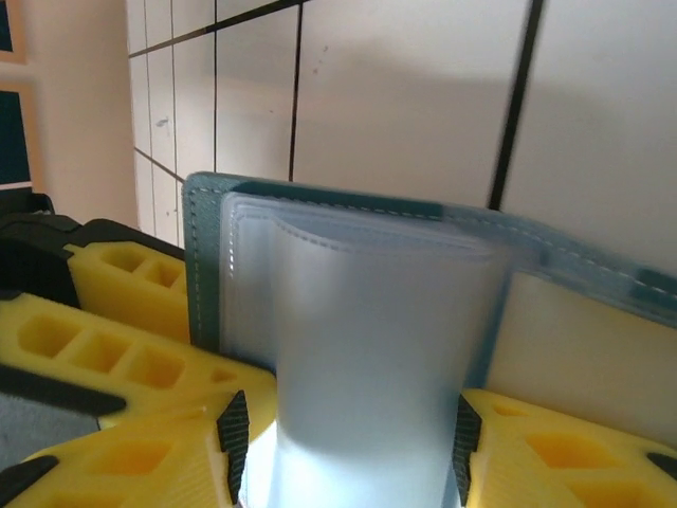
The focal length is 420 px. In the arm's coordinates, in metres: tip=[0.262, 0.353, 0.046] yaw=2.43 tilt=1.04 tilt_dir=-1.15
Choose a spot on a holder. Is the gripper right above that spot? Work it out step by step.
Holder: pixel (318, 206)
Spot straight below the gripper: (347, 412)
Gap right in the picture ≈ 0.002 m
Gap up in the picture ≈ 0.045 m
Picture right, in the arm's axes = (cos(yaw), sin(yaw)) = (cos(2.43), sin(2.43)) = (-0.757, 0.653)
Picture up, in the arm's axes = (-sin(yaw), cos(yaw)) = (-0.653, -0.757)
Move = gap right · picture right + gap up · picture up = 0.002 · (-0.757, 0.653) + 0.045 · (-0.653, -0.757) = (-0.031, -0.033) m
Goal = tip + move = (0.262, 0.353) + (-0.031, -0.033) = (0.231, 0.320) m
Distance to move = √((-0.031)² + (-0.033)²) = 0.045 m
Lined up (within 0.02 m)? 0.045 ≥ 0.02, so no
